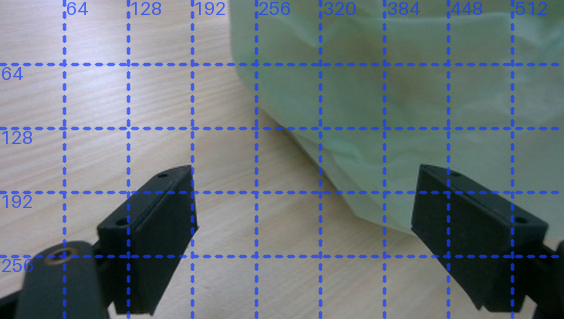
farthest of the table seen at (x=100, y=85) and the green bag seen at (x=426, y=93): the table
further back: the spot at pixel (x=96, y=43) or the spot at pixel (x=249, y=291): the spot at pixel (x=96, y=43)
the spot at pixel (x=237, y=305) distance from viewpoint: 5.3 inches
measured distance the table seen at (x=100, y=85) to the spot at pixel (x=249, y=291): 7.2 inches
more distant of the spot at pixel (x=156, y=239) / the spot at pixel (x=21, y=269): the spot at pixel (x=21, y=269)
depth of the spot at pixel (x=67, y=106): 7.7 inches
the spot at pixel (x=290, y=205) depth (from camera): 6.8 inches
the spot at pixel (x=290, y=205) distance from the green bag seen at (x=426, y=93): 3.8 inches
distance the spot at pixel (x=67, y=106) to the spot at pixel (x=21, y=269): 4.3 inches
